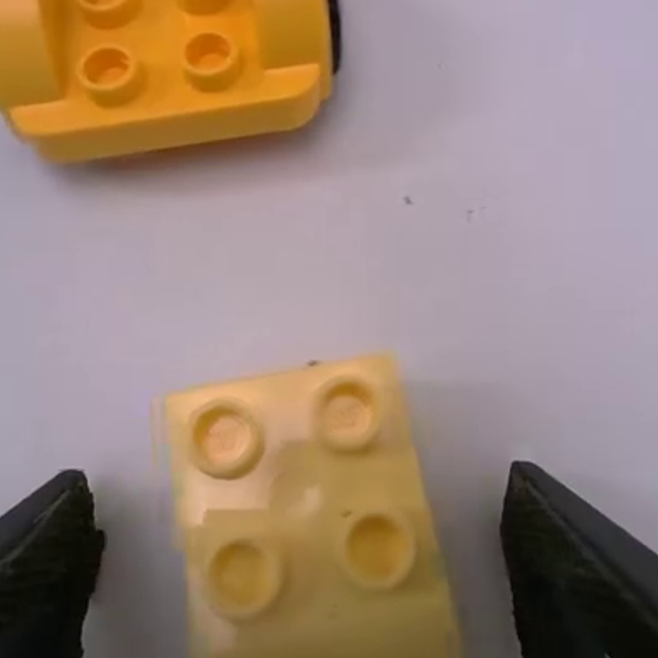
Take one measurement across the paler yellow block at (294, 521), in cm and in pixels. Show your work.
Physical size ≈ 3.0 cm
Endpoints: (179, 536), (428, 505)
Size in pixels = √((428 − 179)² + (536 − 505)²) = 251 px
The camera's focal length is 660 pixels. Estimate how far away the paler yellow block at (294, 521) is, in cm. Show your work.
Depth = focal length × physical size / size in pixels = 660 × 3.0 / 251 = 7.9 cm
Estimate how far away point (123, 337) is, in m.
0.111
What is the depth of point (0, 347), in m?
0.111
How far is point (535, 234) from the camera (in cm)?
11.5
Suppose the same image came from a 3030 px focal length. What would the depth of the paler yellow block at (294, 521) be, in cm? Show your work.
Depth = focal length × physical size / size in pixels = 3030 × 3.0 / 251 = 36.2 cm
